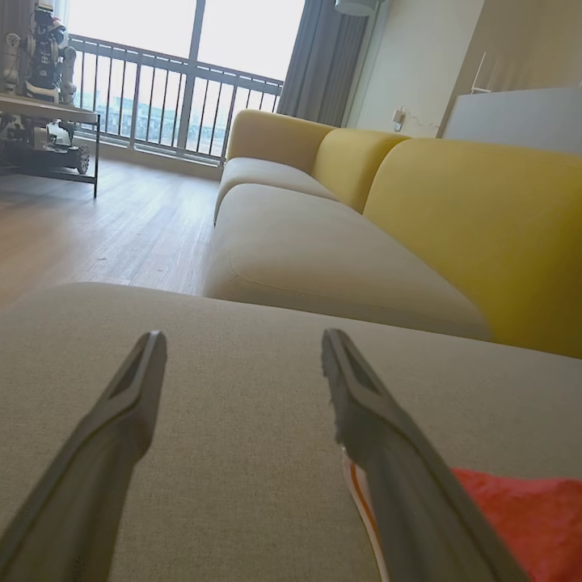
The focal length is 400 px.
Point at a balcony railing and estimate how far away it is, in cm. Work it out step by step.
Position in the image: (166, 99)
Edges: (157, 150), (176, 57)
Size in pixels = √((176 − 157)² + (150 − 57)²) = 95 px
Real size ≈ 85.3 cm
Depth = focal length × real size / size in pixels = 400 × 85.3 / 95 = 359.2 cm
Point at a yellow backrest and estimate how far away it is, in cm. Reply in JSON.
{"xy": [576, 241], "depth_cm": 68.4}
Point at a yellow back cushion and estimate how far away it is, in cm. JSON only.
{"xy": [354, 148], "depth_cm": 198.8}
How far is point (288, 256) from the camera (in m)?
0.79
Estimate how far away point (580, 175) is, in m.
0.71
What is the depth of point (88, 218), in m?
1.94
